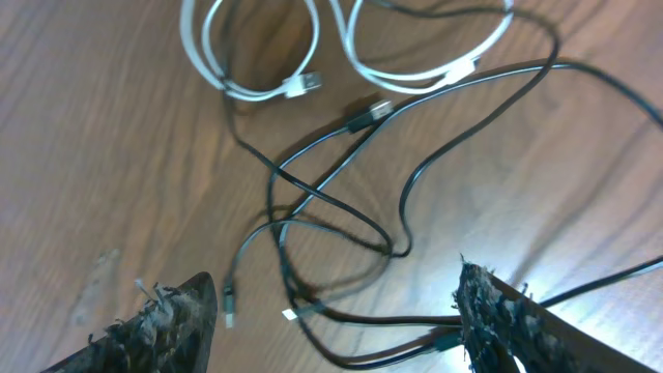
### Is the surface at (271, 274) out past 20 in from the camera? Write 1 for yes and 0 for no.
0

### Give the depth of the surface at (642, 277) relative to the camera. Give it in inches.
8.6

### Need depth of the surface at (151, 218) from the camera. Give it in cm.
27.7

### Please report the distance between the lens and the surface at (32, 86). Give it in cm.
29.1

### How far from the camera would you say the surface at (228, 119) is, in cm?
26.1

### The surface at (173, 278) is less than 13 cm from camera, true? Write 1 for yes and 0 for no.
0

